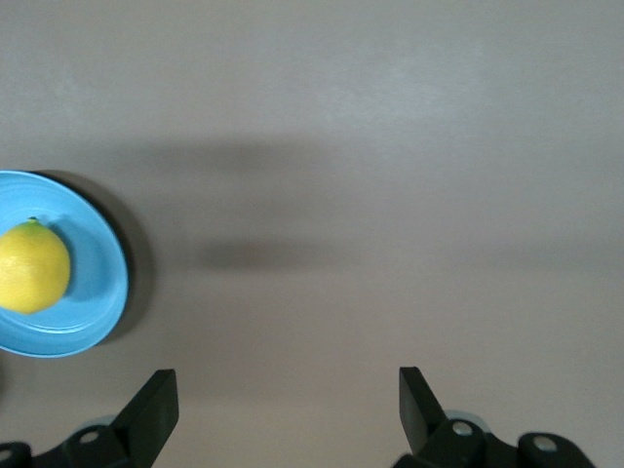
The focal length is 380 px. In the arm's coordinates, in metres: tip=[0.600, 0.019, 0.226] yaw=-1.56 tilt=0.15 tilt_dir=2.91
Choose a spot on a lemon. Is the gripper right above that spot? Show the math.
Lemon: pixel (33, 268)
Where the gripper would land: (309, 236)
Gap right in the picture ≈ -0.247 m
Gap up in the picture ≈ -0.013 m
Picture right, in the arm's axes = (cos(yaw), sin(yaw)) = (cos(-1.56), sin(-1.56)) = (0.011, -1.000)
Picture up, in the arm's axes = (-sin(yaw), cos(yaw)) = (1.000, 0.011)
Move = gap right × picture right + gap up × picture up = -0.247 × (0.011, -1.000) + (-0.013) × (1.000, 0.011) = (-0.016, 0.247) m
New position = tip + move = (0.600, 0.019) + (-0.016, 0.247) = (0.584, 0.266) m
Distance to move = √((-0.016)² + 0.247²) = 0.248 m
Lined up (within 0.02 m)? 0.248 ≥ 0.02, so no
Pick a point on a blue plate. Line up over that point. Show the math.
Blue plate: pixel (101, 292)
Where the gripper would land: (309, 236)
Gap right in the picture ≈ -0.220 m
Gap up in the picture ≈ -0.059 m
Picture right, in the arm's axes = (cos(yaw), sin(yaw)) = (cos(-1.56), sin(-1.56)) = (0.011, -1.000)
Picture up, in the arm's axes = (-sin(yaw), cos(yaw)) = (1.000, 0.011)
Move = gap right × picture right + gap up × picture up = -0.220 × (0.011, -1.000) + (-0.059) × (1.000, 0.011) = (-0.061, 0.219) m
New position = tip + move = (0.600, 0.019) + (-0.061, 0.219) = (0.539, 0.238) m
Distance to move = √((-0.061)² + 0.219²) = 0.227 m
Already lined up (within 0.02 m)? 0.227 ≥ 0.02, so no
